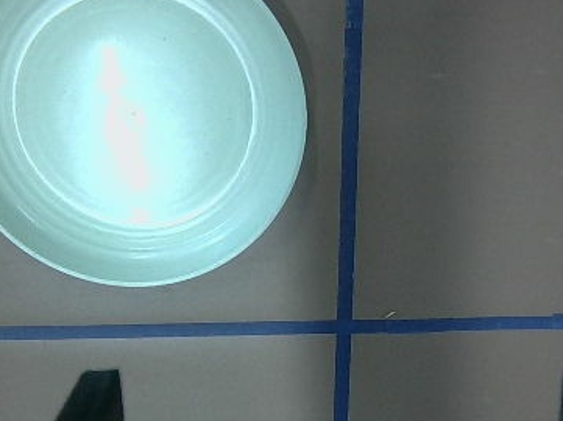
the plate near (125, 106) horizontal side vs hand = Left
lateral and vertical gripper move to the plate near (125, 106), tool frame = 0.11 meters to the left, 0.04 meters up
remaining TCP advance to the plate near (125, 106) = 0.27 meters
